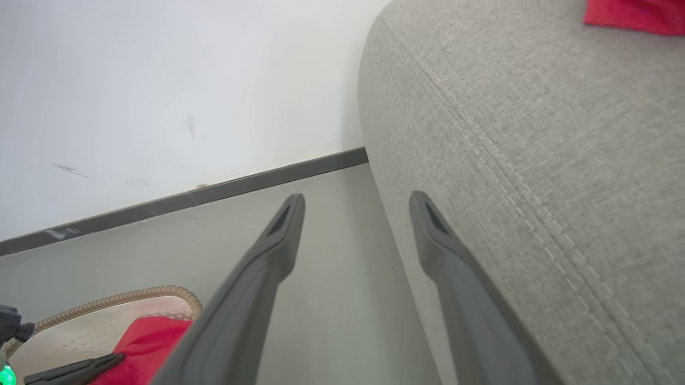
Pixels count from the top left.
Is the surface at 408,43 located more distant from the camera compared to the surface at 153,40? Nope
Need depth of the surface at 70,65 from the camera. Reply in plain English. In camera coordinates, the surface at 70,65 has a depth of 326 mm.
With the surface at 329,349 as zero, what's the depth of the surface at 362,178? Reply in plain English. The additional distance from the camera to the surface at 362,178, beyond the surface at 329,349, is 182 mm.
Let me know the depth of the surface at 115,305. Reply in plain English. From the viewpoint of this photo, the surface at 115,305 is 303 mm away.
